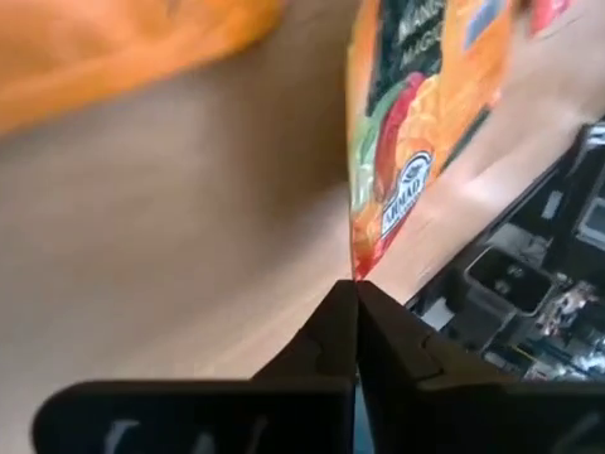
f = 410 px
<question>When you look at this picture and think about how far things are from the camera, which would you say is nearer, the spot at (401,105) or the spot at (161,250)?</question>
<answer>The spot at (161,250)</answer>
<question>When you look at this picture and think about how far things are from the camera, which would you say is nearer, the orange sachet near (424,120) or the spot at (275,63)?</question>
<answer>The spot at (275,63)</answer>
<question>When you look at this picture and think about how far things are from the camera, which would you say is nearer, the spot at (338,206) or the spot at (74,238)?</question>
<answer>The spot at (74,238)</answer>
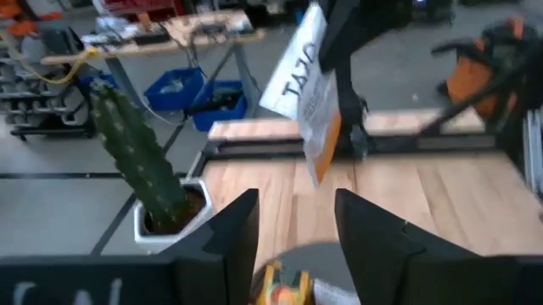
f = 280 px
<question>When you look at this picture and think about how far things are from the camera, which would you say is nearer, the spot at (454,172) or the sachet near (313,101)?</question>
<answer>The sachet near (313,101)</answer>
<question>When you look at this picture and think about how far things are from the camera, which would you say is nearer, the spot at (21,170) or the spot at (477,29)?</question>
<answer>The spot at (21,170)</answer>
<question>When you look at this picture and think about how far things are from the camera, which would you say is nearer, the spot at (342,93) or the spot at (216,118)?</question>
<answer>The spot at (342,93)</answer>
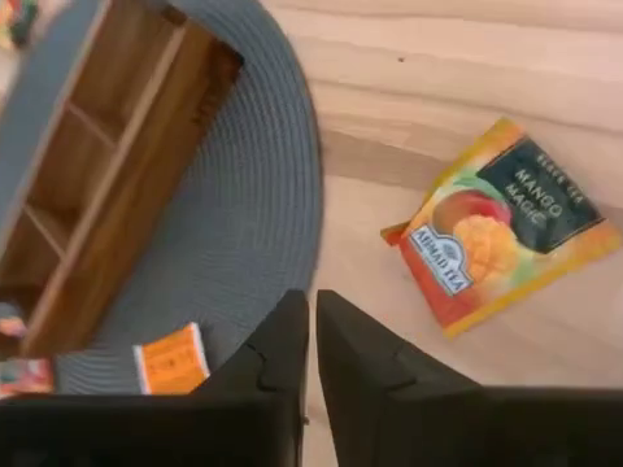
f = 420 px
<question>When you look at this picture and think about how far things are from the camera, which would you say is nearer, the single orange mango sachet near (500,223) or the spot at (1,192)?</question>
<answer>The single orange mango sachet near (500,223)</answer>
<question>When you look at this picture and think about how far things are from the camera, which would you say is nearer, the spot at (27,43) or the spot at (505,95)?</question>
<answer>The spot at (505,95)</answer>
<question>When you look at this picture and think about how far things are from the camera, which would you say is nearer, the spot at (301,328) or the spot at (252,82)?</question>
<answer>The spot at (301,328)</answer>
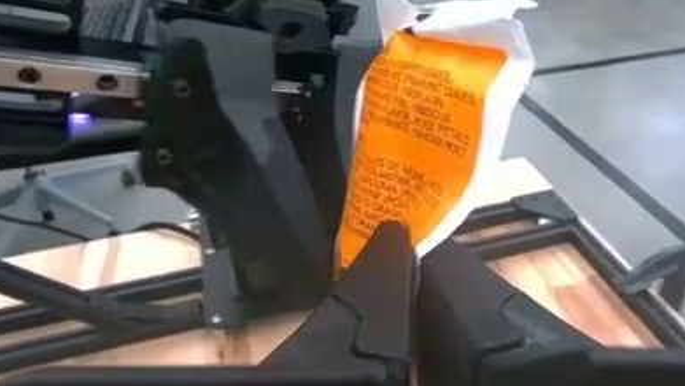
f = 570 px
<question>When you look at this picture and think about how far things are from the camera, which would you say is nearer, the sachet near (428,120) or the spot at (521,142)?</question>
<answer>The sachet near (428,120)</answer>
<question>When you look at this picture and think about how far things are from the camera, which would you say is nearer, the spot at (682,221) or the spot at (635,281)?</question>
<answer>The spot at (635,281)</answer>
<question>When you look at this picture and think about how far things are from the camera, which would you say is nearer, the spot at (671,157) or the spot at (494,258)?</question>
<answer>The spot at (494,258)</answer>
